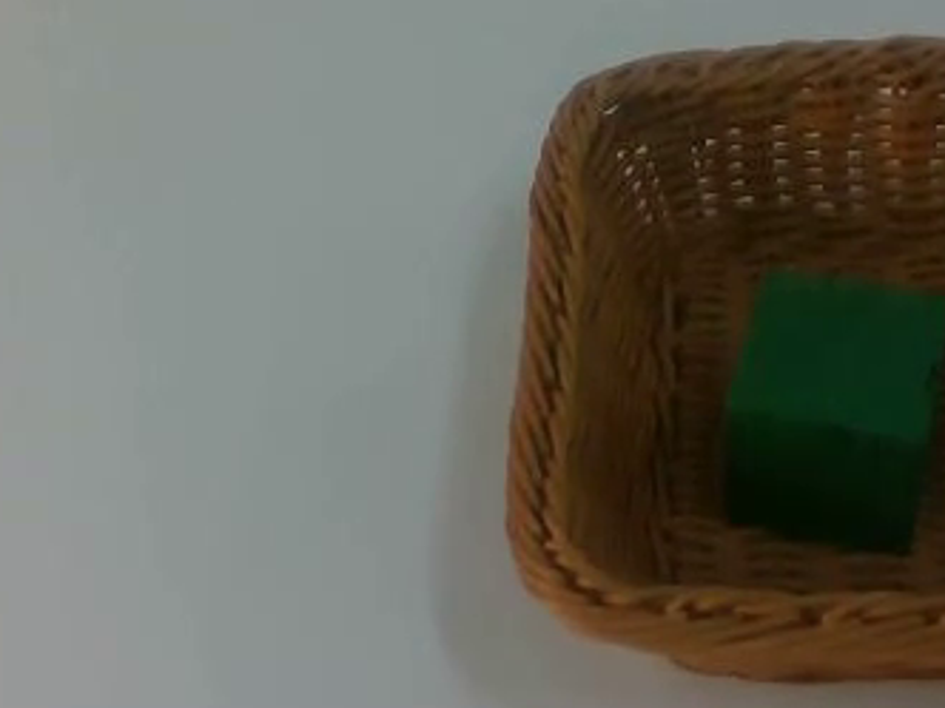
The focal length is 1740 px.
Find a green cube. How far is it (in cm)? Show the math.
Location: (835, 385)
Edge pixels: (805, 539), (859, 280)
Apparent size = sqrt((859 - 805)**2 + (539 - 280)**2) = 265 px
True size ~ 6.8 cm
Depth = focal length * true size / apparent size = 1740 * 6.8 / 265 = 44.6 cm
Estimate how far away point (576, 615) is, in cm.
38.9
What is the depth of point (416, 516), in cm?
48.5
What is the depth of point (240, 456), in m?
0.505
